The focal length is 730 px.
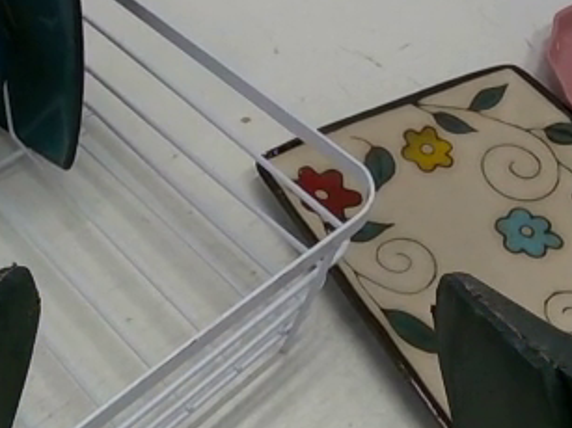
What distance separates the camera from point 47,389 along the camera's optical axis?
13.93 inches

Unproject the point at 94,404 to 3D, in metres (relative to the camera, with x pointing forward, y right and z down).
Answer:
(0.352, -0.093, 0.092)

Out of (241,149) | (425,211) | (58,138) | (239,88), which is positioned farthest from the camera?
(241,149)

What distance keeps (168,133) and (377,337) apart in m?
0.192

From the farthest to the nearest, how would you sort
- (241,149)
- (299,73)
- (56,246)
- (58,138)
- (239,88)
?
(299,73) → (241,149) → (56,246) → (58,138) → (239,88)

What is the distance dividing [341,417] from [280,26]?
302mm

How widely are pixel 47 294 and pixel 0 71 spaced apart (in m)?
0.121

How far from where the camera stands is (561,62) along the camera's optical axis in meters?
0.532

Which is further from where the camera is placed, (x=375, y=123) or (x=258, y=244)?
(x=375, y=123)

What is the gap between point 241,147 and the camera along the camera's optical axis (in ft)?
1.514

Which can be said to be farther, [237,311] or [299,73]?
[299,73]

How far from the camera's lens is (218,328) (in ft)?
0.843

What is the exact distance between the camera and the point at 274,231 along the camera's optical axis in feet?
1.393

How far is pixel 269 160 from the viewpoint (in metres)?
0.441

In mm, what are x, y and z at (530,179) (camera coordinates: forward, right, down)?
(458, 151, -21)

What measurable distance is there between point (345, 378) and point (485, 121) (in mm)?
207

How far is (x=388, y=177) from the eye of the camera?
0.448 meters

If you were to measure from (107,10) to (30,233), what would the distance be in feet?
0.681

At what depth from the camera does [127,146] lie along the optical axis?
456mm

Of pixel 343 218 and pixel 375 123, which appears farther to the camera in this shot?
pixel 375 123

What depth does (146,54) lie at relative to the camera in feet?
1.672

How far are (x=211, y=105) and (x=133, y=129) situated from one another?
0.056 meters

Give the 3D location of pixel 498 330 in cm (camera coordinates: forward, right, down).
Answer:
(11.2, 3.2, 1.8)
